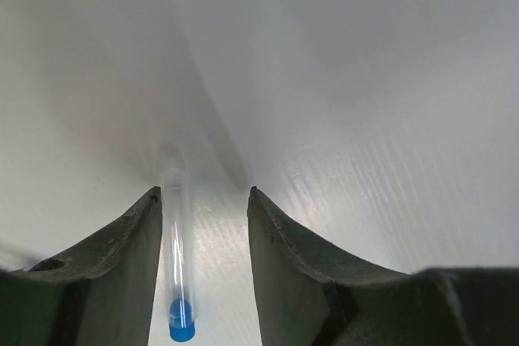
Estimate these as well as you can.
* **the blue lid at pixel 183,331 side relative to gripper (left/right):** left
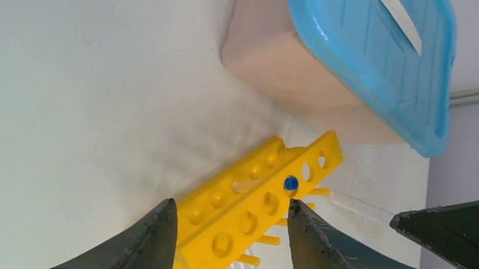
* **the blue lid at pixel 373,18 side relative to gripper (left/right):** right
